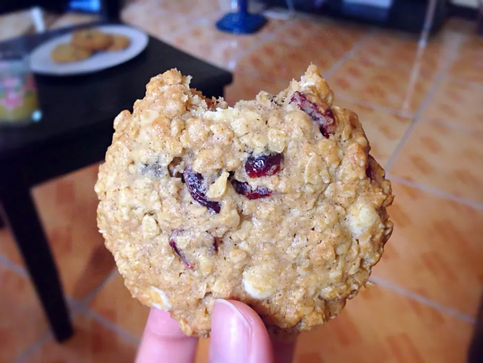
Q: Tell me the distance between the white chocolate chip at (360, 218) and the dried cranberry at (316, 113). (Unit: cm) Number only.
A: 3.0
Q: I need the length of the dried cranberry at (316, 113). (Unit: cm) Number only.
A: 1.4
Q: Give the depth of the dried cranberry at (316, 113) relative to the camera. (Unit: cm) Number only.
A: 17.8
